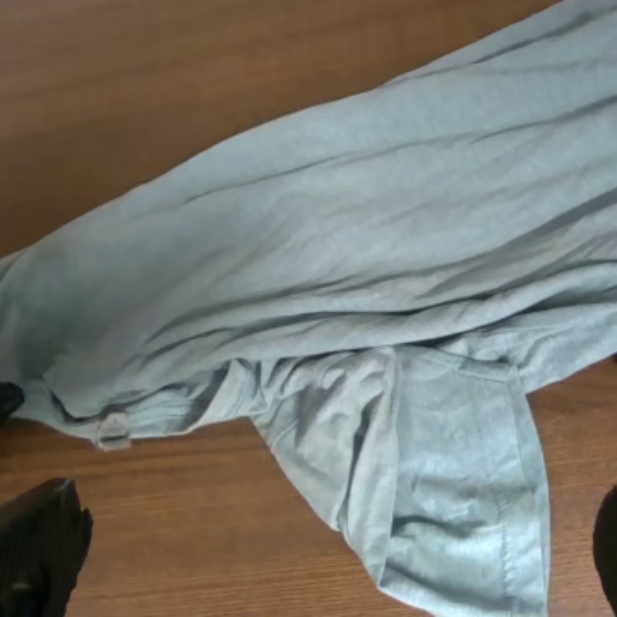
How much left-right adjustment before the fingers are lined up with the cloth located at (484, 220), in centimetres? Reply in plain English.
To line the gripper up with the cloth located at (484, 220), it needs to move 9.2 centimetres right.
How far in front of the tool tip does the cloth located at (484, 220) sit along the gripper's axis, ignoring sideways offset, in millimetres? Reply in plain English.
The approach-axis offset between the TCP and the cloth located at (484, 220) is 281 millimetres.
